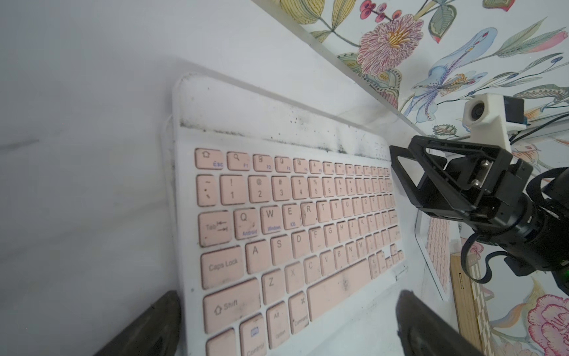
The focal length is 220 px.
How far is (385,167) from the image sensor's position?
0.867 feet

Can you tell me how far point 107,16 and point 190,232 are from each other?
9.6 cm

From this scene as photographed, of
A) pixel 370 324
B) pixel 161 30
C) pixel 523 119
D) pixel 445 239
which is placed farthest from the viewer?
pixel 445 239

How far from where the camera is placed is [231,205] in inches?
4.43

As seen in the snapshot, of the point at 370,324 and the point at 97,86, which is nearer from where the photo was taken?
the point at 97,86

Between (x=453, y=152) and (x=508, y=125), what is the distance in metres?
0.072

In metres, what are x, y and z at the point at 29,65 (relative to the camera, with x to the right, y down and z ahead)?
(-0.090, -0.037, 0.080)

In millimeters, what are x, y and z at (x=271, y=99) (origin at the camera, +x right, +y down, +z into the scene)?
(-9, -52, 156)

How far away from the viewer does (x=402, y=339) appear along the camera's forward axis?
90 mm

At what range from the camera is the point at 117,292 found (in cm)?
8.5

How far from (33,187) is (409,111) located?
51.2cm

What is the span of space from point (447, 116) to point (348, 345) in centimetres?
51.5

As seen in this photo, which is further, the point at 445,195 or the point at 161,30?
the point at 445,195

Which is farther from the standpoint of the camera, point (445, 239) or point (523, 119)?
point (445, 239)

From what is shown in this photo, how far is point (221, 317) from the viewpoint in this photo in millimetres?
99

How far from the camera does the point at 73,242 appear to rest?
80 millimetres

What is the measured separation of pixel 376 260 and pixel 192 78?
0.672 ft

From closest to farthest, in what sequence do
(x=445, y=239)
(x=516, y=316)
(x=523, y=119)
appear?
1. (x=523, y=119)
2. (x=445, y=239)
3. (x=516, y=316)

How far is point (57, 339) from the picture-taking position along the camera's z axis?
73mm

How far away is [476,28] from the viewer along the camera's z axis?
273 mm

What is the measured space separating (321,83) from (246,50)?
0.277ft

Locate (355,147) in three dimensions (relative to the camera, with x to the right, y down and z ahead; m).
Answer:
(0.070, -0.028, 0.217)

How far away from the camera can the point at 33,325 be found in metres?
0.071
